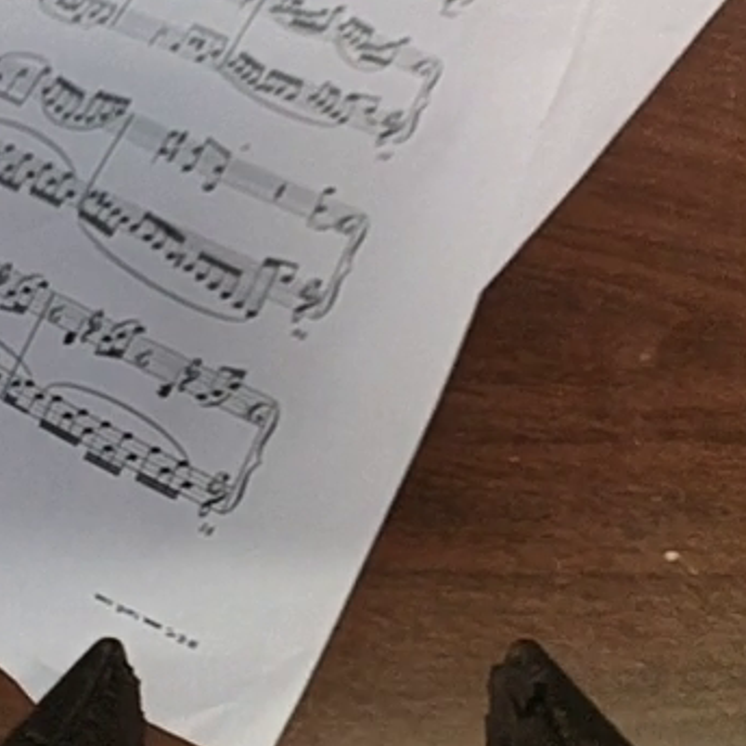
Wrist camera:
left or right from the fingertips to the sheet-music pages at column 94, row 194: Left.
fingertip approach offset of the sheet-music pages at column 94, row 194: 9.4 cm.
